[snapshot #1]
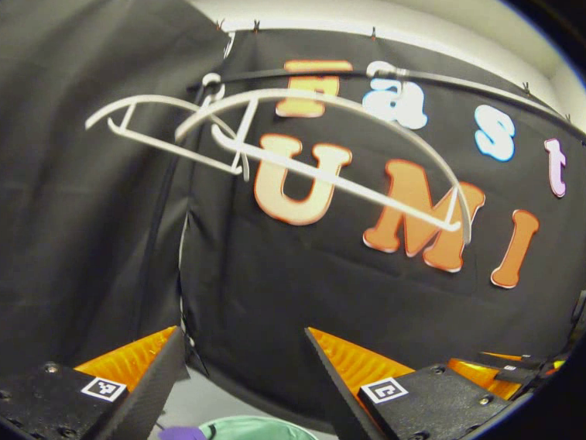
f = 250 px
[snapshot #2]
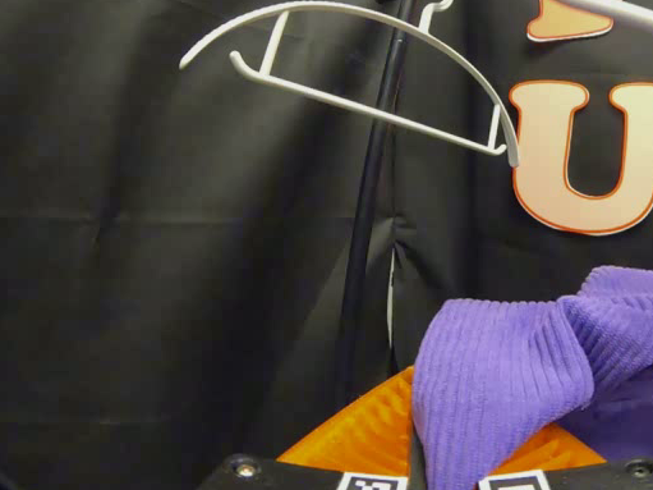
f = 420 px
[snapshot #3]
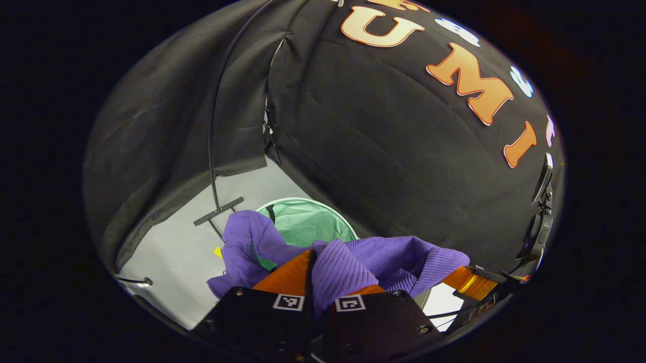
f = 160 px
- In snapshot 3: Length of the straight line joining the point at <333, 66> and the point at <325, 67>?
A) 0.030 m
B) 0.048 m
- A
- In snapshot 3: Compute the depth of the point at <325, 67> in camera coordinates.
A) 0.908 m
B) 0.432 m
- B
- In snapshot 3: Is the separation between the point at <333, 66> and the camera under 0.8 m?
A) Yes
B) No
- A
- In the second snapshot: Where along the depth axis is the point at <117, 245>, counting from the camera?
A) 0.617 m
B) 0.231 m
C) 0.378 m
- A
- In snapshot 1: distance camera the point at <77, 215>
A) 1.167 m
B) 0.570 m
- B
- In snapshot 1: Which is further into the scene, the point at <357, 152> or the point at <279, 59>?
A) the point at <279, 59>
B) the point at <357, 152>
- A
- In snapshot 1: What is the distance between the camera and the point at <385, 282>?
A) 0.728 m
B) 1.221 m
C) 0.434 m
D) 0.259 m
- A
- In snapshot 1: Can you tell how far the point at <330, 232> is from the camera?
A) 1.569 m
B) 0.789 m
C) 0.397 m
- B
